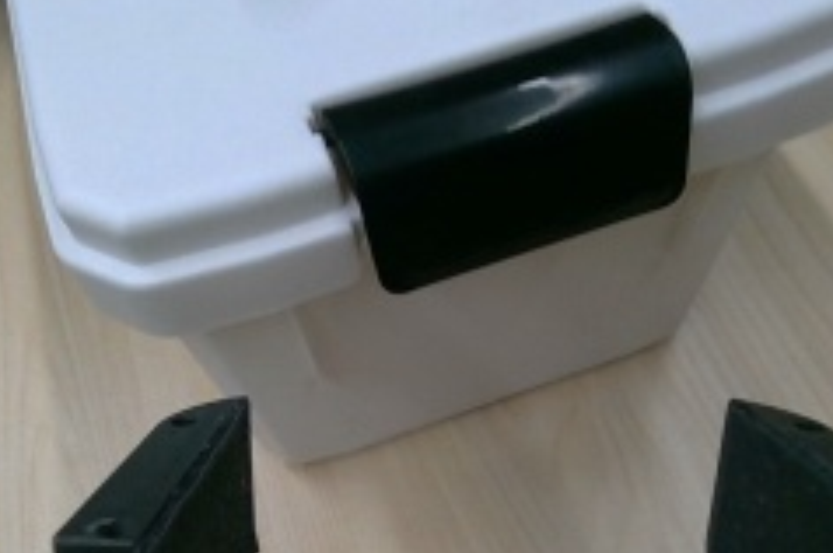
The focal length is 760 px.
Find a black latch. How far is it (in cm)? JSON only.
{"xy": [505, 155], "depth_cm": 14.2}
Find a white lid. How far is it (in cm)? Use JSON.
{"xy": [180, 68], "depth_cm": 15.2}
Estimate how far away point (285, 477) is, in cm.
26.8
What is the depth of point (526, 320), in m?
0.23
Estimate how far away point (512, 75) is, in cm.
14.4
